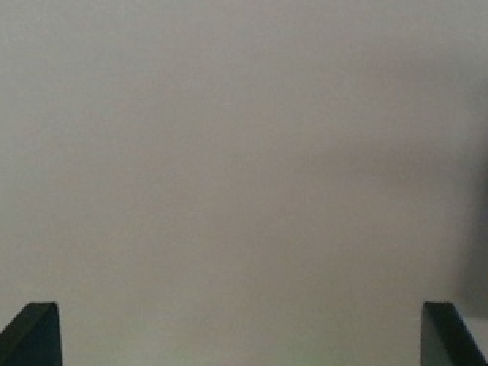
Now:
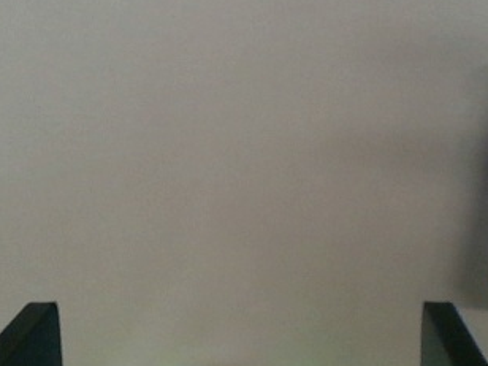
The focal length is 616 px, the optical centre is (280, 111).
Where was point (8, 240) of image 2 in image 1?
[14, 241]
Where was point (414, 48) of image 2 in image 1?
[420, 58]
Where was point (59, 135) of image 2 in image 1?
[67, 137]
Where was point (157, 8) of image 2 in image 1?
[169, 14]
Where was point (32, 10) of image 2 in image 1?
[45, 13]
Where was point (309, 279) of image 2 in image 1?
[312, 286]
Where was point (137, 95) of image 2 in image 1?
[146, 100]
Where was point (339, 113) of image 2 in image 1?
[346, 121]
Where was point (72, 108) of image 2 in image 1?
[81, 111]
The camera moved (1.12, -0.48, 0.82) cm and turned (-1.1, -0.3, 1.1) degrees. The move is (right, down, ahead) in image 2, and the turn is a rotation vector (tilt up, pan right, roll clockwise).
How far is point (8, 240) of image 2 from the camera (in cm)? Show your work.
Same point in image 1: (14, 241)
Lens distortion: small
Without the rotation = (14, 241) rotated by (1.1, 0.3, -1.1) degrees = (21, 233)
Shift in x = 21 - 8 = 13 px
Pixels from centre = 21 - 280 = -259 px
Depth = (focal length * move right - pixels from centre * move ahead) / shift = (616 * 1.12 - (-259) * 0.82) / 13 = (689.92 - (-212.38)) / 13 = 902.3 / 13 = 69.4 cm
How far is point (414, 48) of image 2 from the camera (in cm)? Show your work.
Same point in image 1: (420, 58)
Lens distortion: small
Without the rotation = (420, 58) rotated by (1.1, 0.3, -1.1) degrees = (423, 43)
Shift in x = 423 - 414 = 9 px, too small to triangulate
Estimated depth: about 62.2 cm
